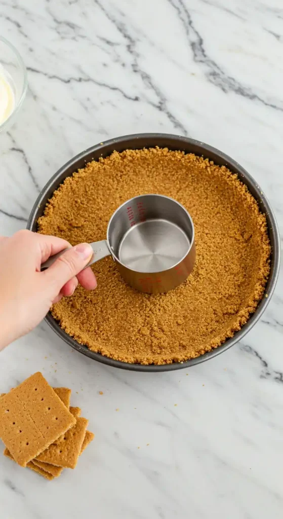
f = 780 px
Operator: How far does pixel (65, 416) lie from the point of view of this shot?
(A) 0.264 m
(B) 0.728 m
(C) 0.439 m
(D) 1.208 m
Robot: B
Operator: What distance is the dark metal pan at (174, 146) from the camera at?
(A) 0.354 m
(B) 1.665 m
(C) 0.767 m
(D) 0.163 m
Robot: C
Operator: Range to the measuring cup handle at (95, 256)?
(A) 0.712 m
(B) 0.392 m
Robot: A
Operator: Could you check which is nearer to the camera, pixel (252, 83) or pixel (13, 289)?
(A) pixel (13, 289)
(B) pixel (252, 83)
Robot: A
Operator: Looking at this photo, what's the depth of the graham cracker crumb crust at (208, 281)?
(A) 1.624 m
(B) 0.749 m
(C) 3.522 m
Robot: B
